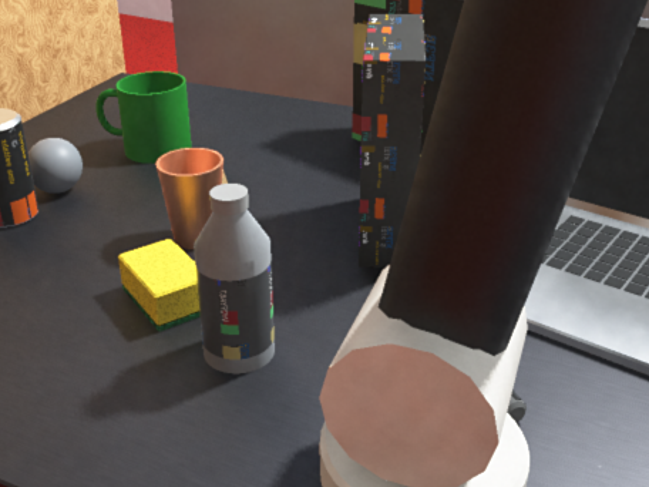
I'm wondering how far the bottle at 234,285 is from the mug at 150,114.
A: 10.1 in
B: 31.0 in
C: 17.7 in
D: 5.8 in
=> C: 17.7 in
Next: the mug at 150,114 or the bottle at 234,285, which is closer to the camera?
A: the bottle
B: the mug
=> A: the bottle
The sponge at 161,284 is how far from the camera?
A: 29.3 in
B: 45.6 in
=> A: 29.3 in
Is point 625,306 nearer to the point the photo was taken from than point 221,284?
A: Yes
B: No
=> B: No
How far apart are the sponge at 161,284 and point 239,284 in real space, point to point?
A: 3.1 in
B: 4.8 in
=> B: 4.8 in
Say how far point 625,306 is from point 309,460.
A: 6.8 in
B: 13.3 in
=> B: 13.3 in
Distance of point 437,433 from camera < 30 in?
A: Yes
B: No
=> A: Yes
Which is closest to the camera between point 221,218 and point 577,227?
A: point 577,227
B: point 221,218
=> B: point 221,218
